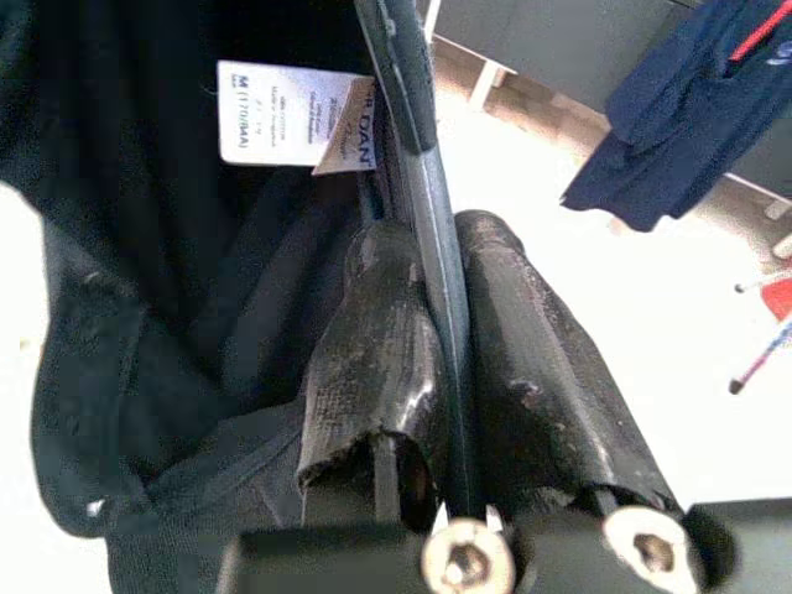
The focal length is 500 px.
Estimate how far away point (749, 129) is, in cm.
92.3
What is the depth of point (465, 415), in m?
0.06
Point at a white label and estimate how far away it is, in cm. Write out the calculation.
Pixel: (291, 119)
Edges: (217, 112), (370, 127)
Apparent span = √((370 − 217)² + (127 − 112)²) = 154 px
Physical span ≈ 3.4 cm
Distance from the camera = focal length × physical span ÷ apparent span = 500 × 3.4 ÷ 154 = 11.0 cm
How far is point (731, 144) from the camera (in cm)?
95.2
